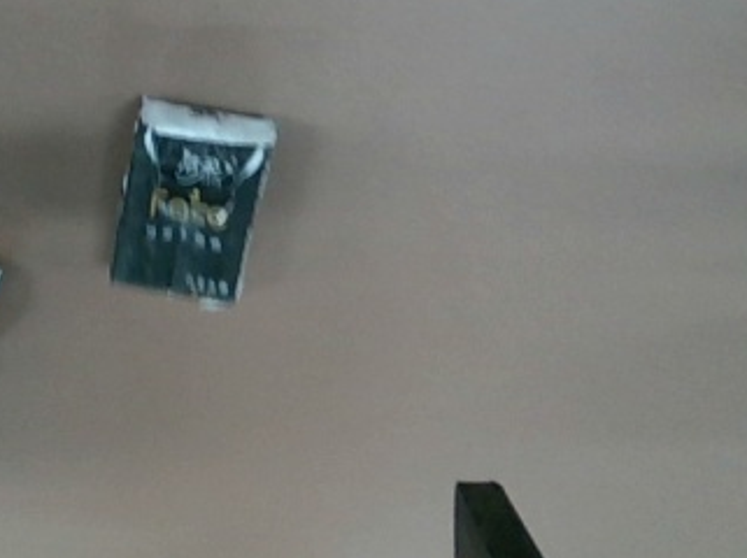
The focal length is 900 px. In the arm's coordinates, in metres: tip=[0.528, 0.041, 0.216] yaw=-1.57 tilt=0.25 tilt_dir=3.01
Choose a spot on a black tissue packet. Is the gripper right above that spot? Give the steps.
Black tissue packet: at (201, 159)
Where the gripper would land: (232, 156)
Gap right in the picture ≈ -0.012 m
Gap up in the picture ≈ -0.001 m
Picture right, in the arm's axes = (cos(yaw), sin(yaw)) = (cos(-1.57), sin(-1.57)) = (0.001, -1.000)
Picture up, in the arm's axes = (-sin(yaw), cos(yaw)) = (1.000, 0.001)
Move = gap right × picture right + gap up × picture up = -0.012 × (0.001, -1.000) + (-0.001) × (1.000, 0.001) = (-0.001, 0.012) m
Goal = tip + move = (0.528, 0.041) + (-0.001, 0.012) = (0.527, 0.053) m
Distance to move = √((-0.001)² + 0.012²) = 0.012 m
Lined up (within 0.02 m)? 0.012 < 0.02, so yes
